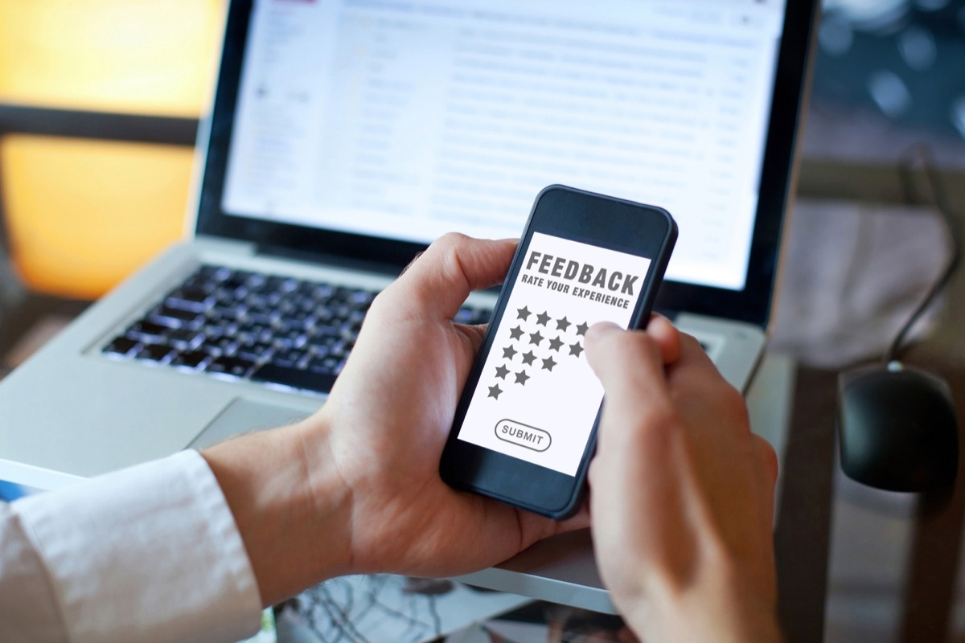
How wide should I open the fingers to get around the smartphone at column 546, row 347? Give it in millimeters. approx. 50mm
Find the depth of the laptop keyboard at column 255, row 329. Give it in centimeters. approx. 60.2cm
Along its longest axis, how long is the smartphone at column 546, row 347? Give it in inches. approx. 5.0in
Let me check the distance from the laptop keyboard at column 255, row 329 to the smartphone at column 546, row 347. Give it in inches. approx. 7.1in
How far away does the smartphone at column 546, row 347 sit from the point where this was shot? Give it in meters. approx. 0.486m
